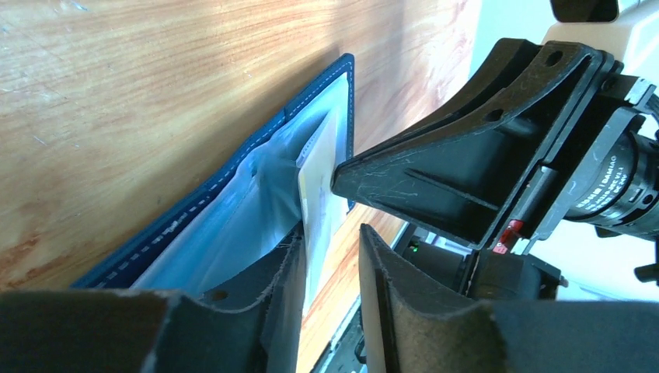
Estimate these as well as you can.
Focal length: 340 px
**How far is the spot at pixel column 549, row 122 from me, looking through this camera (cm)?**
14 cm

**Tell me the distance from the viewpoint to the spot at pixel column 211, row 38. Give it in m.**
0.10 m

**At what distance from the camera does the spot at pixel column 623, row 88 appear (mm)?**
130 mm

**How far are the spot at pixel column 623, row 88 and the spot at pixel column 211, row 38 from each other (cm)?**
15 cm

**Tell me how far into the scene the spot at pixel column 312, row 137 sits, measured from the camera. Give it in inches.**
6 in

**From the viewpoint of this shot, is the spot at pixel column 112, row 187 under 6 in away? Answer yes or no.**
yes

